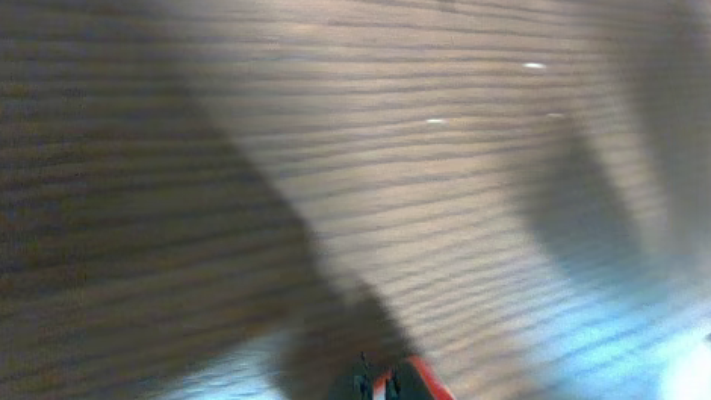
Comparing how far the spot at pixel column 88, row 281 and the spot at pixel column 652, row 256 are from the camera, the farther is the spot at pixel column 652, row 256.
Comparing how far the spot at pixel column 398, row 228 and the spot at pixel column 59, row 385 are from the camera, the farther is the spot at pixel column 398, row 228.
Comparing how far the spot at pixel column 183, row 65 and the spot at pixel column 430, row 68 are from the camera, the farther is the spot at pixel column 430, row 68.
